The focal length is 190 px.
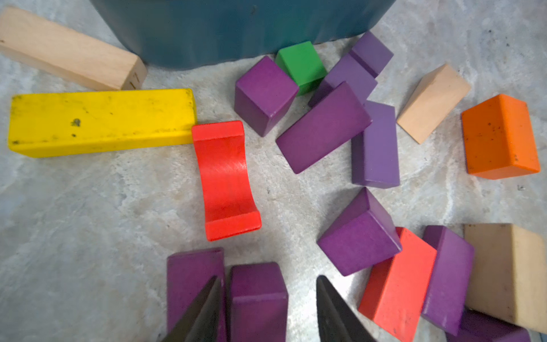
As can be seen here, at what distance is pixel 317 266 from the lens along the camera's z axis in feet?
0.417

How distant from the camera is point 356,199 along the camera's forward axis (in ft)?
0.448

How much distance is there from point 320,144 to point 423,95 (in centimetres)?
11.3

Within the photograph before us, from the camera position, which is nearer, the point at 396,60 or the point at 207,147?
the point at 207,147

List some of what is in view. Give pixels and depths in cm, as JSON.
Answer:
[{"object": "brick", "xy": [257, 299], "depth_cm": 9.5}]

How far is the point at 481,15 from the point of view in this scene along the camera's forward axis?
0.223 metres

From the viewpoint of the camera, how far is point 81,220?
0.350 ft

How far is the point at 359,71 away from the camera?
5.15 inches

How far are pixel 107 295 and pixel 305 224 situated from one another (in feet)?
0.388

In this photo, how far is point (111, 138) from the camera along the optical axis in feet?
0.343

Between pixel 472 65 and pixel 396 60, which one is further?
pixel 472 65

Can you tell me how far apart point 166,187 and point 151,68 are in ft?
0.261

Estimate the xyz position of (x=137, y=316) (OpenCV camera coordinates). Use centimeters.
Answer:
(-7.1, 7.2, 10.3)

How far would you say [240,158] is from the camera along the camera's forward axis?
0.117m

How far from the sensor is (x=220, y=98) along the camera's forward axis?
13.8 centimetres

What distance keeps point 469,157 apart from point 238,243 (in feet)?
0.690

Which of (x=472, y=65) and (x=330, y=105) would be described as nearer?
(x=330, y=105)

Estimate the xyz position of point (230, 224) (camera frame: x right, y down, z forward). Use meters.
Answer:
(-0.019, 0.024, 0.096)
